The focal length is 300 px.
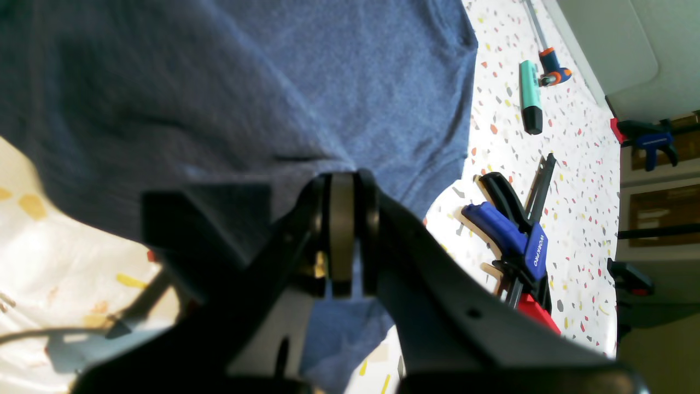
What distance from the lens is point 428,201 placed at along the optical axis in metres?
0.26

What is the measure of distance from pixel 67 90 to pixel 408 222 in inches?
6.10

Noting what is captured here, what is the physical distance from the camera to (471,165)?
31.0 centimetres

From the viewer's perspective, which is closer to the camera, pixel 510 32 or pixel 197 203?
pixel 197 203

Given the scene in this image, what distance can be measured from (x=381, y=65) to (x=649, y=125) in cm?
70.8

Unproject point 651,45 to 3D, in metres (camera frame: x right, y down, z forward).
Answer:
(0.553, -0.279, 0.540)

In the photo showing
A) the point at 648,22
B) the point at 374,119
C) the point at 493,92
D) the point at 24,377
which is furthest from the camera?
the point at 648,22

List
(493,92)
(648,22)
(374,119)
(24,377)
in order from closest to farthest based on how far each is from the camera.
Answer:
(24,377) < (374,119) < (493,92) < (648,22)

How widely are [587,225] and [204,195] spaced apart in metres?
0.53

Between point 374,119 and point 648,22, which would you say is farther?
point 648,22

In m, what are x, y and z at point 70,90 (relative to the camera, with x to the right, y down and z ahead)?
(-0.122, -0.047, 0.128)

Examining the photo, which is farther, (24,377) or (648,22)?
(648,22)

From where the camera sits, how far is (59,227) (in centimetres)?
13.3

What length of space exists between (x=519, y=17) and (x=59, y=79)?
0.54 m

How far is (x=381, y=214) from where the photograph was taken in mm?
90

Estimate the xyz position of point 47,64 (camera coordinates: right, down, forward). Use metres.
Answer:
(-0.127, -0.056, 0.124)

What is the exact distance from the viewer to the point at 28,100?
0.12 m

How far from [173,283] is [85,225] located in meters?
0.05

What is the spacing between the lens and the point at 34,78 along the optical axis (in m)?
0.12

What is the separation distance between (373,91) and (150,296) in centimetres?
20.3

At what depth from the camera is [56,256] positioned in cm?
13.0

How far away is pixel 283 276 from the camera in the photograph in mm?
67

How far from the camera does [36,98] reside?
12.5 centimetres
